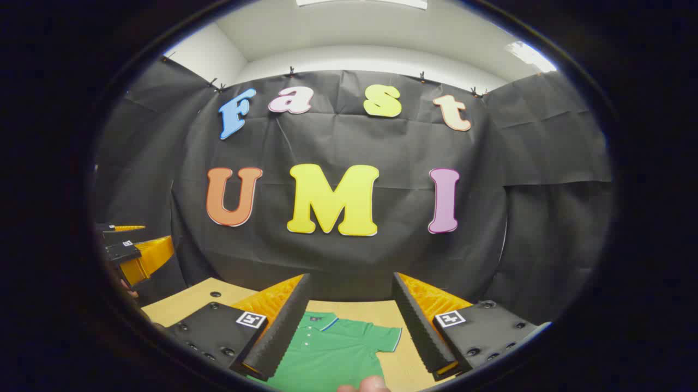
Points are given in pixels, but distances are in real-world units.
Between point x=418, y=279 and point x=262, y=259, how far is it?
68.2 cm
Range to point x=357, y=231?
66.7 cm
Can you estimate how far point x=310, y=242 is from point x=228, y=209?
40.5 cm
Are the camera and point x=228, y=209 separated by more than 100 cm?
nope
